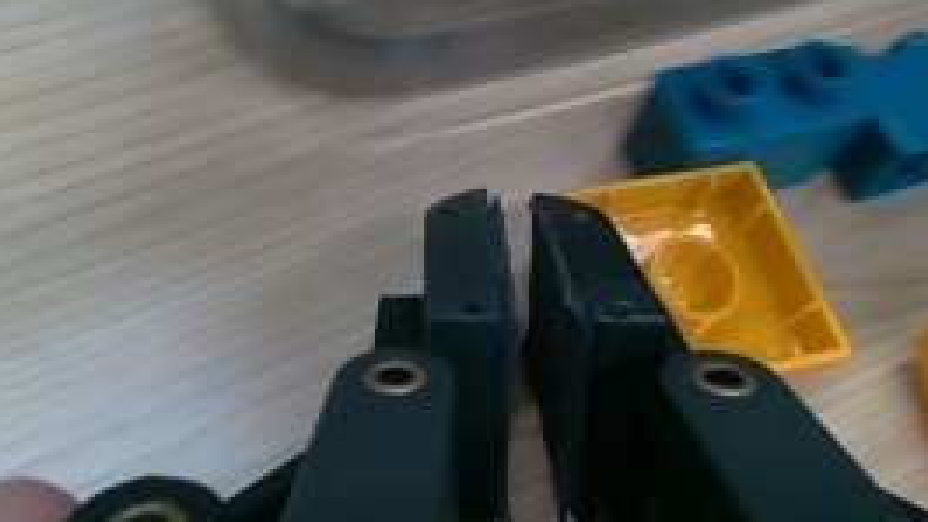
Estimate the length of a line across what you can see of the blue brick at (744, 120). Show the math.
Actual size ≈ 3.6 cm
Opposite edges: (627, 135), (863, 106)
Apparent size = √((863 - 627)² + (135 - 106)²) = 238 px
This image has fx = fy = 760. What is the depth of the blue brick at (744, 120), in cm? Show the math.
Distance = focal length · actual size / apparent size = 760 · 3.6 / 238 = 11.5 cm
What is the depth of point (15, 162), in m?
0.119
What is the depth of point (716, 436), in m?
0.060
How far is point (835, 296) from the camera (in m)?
0.117
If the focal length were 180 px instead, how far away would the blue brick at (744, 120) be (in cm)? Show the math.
Distance = focal length · actual size / apparent size = 180 · 3.6 / 238 = 2.7 cm
